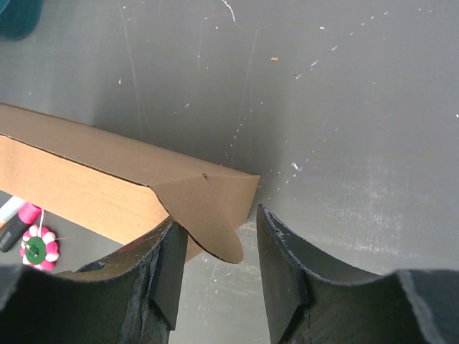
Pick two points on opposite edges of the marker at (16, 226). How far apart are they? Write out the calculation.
Actual span ≈ 3.1 cm
Edges: (9, 220), (24, 232)
Span in pixels = sqrt((24 - 9)^2 + (232 - 220)^2) = 19 px
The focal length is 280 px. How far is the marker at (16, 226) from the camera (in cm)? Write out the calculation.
Distance = focal length * actual span / span in pixels = 280 * 3.1 / 19 = 45.7 cm
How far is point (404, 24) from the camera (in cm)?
30.2
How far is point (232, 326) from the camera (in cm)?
35.0
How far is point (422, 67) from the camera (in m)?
0.296
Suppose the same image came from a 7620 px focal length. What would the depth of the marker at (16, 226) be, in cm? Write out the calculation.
Distance = focal length * actual span / span in pixels = 7620 * 3.1 / 19 = 1243.3 cm
